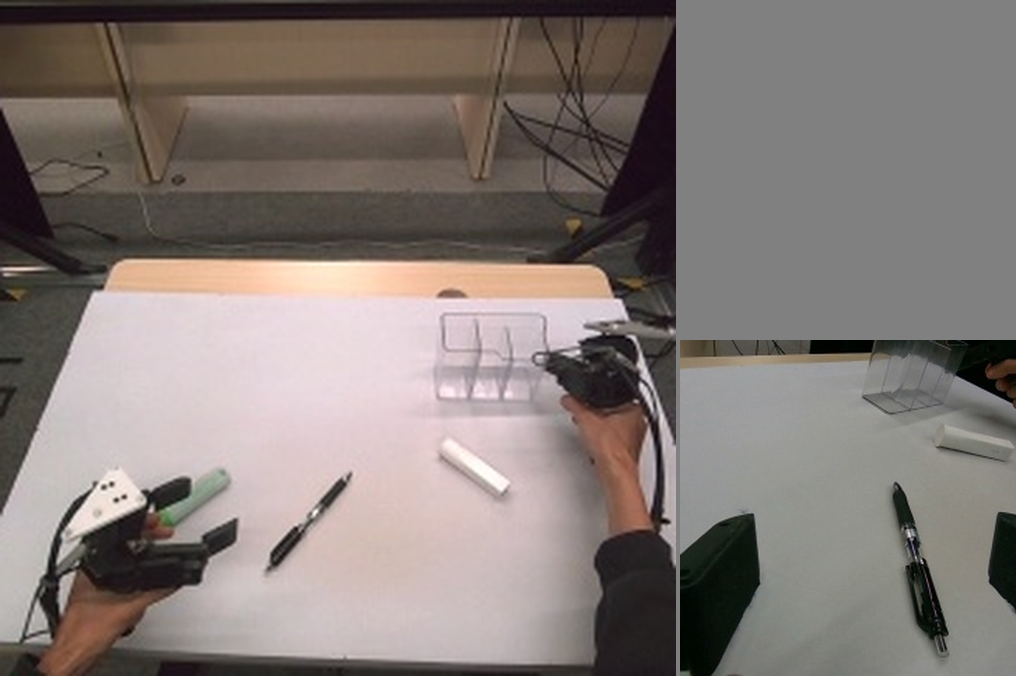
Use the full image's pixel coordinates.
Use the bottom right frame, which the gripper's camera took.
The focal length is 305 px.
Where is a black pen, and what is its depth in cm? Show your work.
Position in the image: (914, 556)
Edges: (907, 574), (928, 567)
Apparent span = sqrt((928 - 907)**2 + (574 - 567)**2) = 22 px
Real span ~ 1.5 cm
Distance = focal length * real span / apparent span = 305 * 1.5 / 22 = 20.8 cm
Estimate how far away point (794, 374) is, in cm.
43.7
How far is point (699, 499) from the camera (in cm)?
21.9
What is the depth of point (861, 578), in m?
0.197
